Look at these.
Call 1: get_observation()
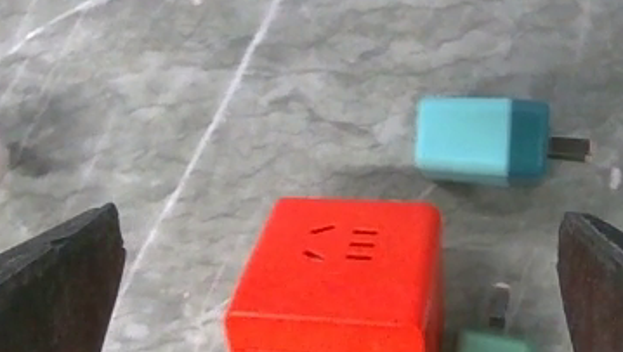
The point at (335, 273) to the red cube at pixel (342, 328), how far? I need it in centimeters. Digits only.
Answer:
2.1
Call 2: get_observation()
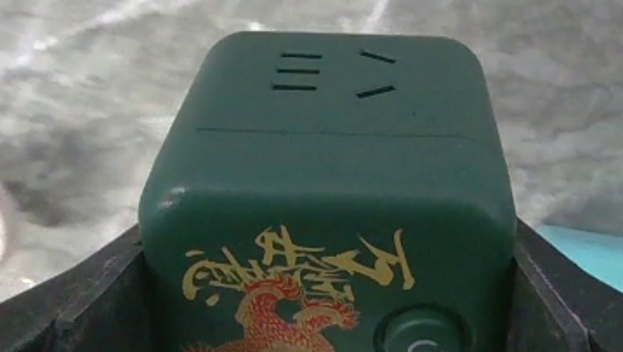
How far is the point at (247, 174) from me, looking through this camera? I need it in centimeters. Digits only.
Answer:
11.0
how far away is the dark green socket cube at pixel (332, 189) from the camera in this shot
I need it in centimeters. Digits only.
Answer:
10.7
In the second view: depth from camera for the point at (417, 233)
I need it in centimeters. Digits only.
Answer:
10.7
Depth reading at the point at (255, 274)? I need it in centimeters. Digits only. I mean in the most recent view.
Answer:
11.3
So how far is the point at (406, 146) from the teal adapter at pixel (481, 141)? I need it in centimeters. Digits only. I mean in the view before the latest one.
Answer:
5.2
